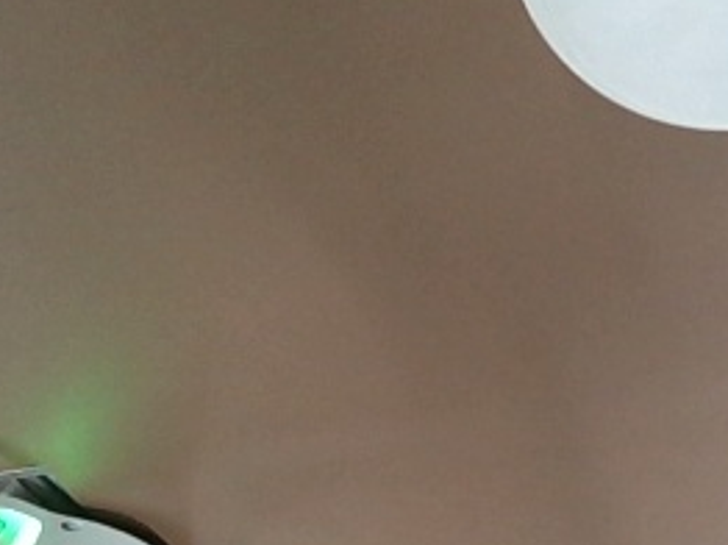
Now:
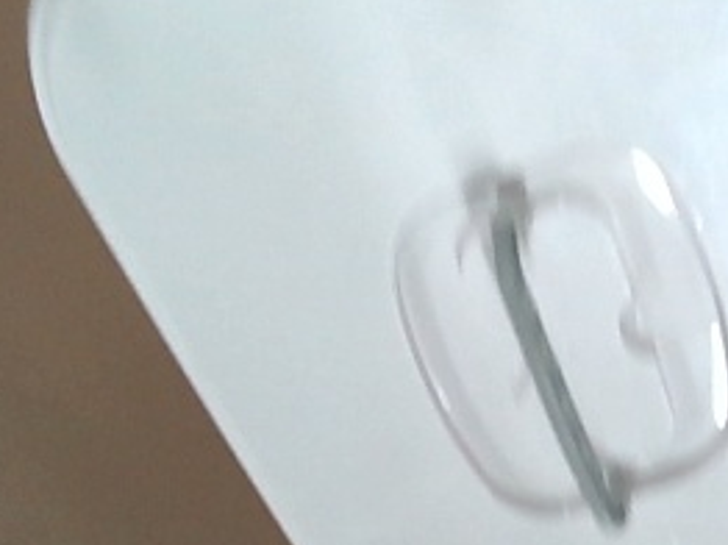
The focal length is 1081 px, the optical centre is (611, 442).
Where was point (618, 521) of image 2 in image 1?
out of view
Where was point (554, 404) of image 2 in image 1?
out of view
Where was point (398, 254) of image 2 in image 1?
out of view
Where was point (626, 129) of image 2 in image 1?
out of view
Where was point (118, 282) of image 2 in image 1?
out of view
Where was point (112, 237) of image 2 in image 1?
out of view
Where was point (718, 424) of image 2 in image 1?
out of view
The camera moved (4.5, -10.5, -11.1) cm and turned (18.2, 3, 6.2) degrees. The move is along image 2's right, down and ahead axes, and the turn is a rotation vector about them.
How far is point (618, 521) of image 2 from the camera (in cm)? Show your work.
In image 1: out of view, so can't triangulate
Depth by eye ≈ 38.5 cm
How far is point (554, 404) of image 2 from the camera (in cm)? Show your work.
In image 1: out of view, so can't triangulate
Depth by eye ≈ 35.6 cm
